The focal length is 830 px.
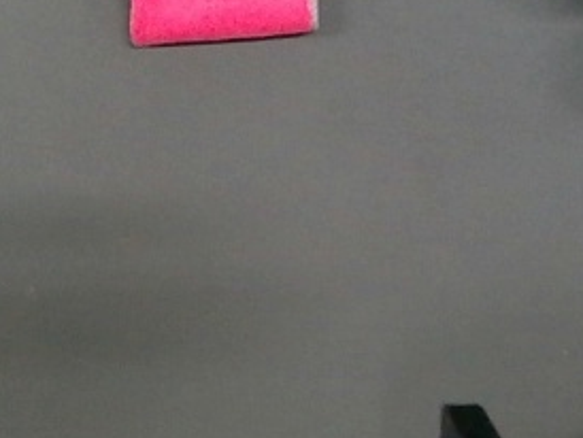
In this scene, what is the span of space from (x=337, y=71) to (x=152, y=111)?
128mm

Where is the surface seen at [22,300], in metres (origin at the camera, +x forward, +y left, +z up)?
(0.588, 0.194, -0.059)

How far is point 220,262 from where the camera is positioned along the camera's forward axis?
22.93 inches

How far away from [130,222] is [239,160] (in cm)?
8.8

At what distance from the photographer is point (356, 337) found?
1.966 ft

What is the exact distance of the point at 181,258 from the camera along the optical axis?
0.58 meters

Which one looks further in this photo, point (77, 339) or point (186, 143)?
point (77, 339)

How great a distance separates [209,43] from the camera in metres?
0.54

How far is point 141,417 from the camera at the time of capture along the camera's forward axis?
61.6cm

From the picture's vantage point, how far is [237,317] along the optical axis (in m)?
0.59

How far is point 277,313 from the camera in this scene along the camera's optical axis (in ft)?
1.95

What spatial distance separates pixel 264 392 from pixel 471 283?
167mm

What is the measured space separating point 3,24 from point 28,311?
20.5cm

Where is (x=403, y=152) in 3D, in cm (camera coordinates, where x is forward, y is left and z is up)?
(56.1, -7.5, 4.6)

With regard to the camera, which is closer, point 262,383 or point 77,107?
point 77,107

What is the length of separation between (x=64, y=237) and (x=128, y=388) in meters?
0.12

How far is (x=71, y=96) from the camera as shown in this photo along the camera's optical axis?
21.55 inches

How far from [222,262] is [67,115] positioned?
0.486 ft

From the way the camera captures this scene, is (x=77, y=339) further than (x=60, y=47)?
Yes

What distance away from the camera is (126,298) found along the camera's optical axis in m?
0.59

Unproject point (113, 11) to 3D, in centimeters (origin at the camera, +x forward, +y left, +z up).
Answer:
(53.1, 11.8, 13.8)
